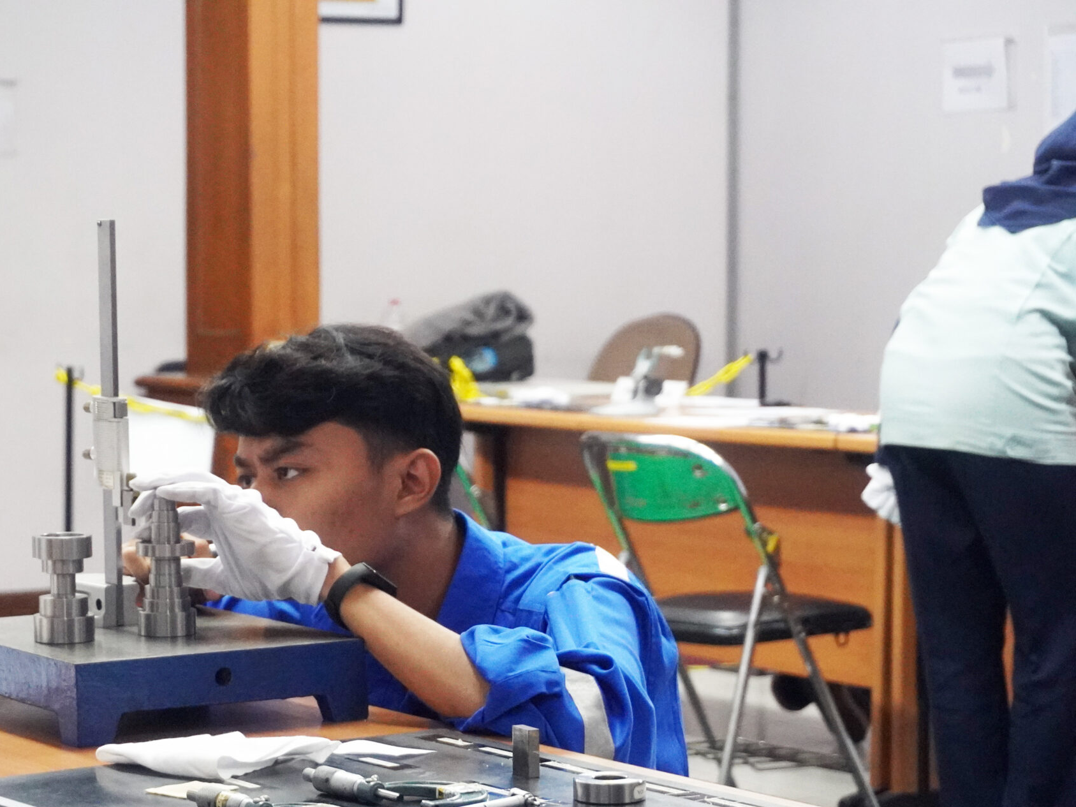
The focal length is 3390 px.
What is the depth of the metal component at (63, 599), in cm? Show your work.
Opposite edges: (62, 532), (64, 644)
Physical span ≈ 9.1 cm
Span in the image = √((64 − 62)² + (644 − 532)²) = 112 px
Distance from the camera = focal length × physical span / span in the image = 3390 × 9.1 / 112 = 275.4 cm
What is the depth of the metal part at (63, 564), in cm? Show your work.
Opposite edges: (64, 531), (65, 644)
Physical span ≈ 9.1 cm
Span in the image = √((65 − 64)² + (644 − 531)²) = 113 px
Distance from the camera = focal length × physical span / span in the image = 3390 × 9.1 / 113 = 273.0 cm
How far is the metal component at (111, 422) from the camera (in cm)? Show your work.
Opposite edges: (101, 221), (119, 626)
Physical span ≈ 33.8 cm
Span in the image = √((119 − 101)² + (626 − 221)²) = 405 px
Distance from the camera = focal length × physical span / span in the image = 3390 × 33.8 / 405 = 282.9 cm
